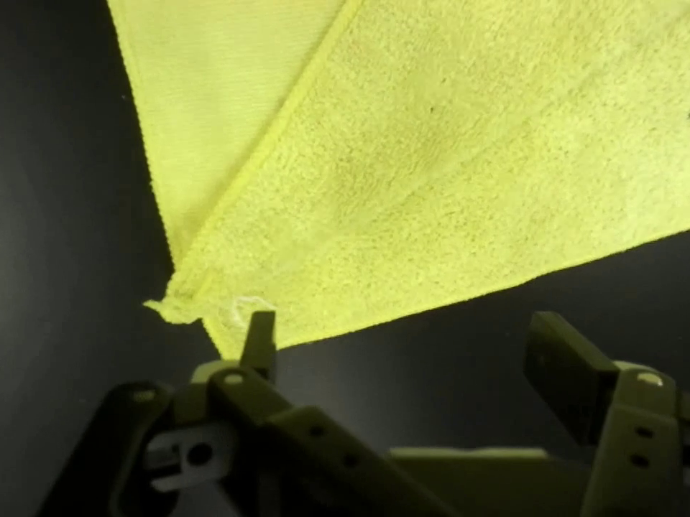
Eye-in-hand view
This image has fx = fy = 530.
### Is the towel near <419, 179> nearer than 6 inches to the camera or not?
No

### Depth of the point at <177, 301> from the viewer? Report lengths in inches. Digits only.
8.9

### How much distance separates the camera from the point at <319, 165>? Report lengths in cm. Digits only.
22.1

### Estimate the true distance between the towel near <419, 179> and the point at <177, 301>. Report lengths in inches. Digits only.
4.6

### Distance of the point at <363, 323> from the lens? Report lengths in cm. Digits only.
24.5

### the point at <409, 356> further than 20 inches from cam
No

